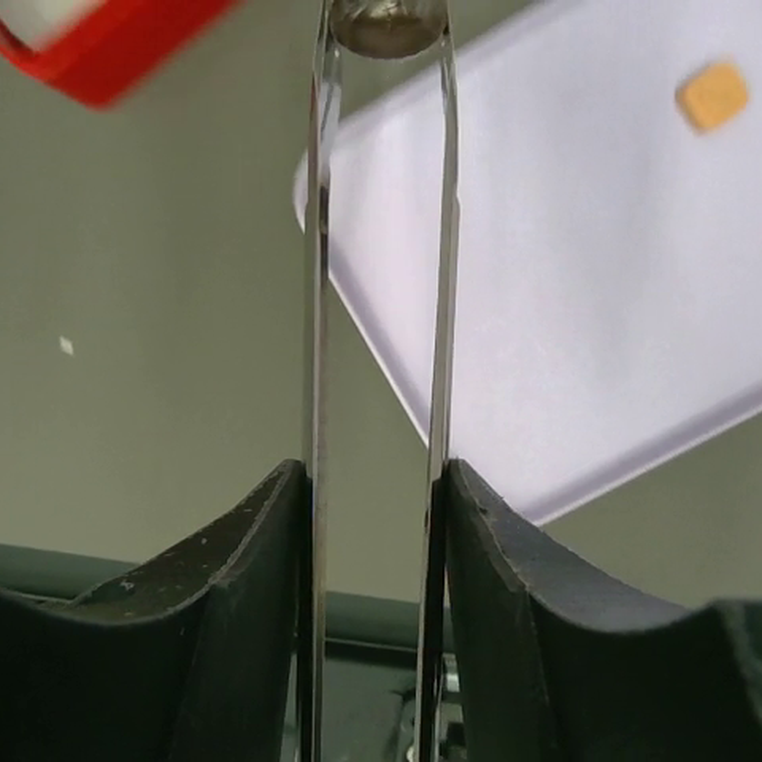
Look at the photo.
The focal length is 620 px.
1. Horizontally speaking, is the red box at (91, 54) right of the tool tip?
No.
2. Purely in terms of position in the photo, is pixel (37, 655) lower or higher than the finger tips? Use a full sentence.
Pixel (37, 655) is lower in the photo.
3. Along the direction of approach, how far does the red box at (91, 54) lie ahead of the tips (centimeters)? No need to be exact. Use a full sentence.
The approach depth from the fingertips to the red box at (91, 54) is about 20 cm.
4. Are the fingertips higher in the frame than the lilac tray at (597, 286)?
No.
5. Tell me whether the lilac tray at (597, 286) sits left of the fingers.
No.
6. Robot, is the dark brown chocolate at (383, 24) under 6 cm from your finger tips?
No.
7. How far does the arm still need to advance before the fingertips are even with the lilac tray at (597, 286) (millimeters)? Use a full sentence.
In the pointing direction, the distance still to close between the jaws and the lilac tray at (597, 286) is 159 mm.
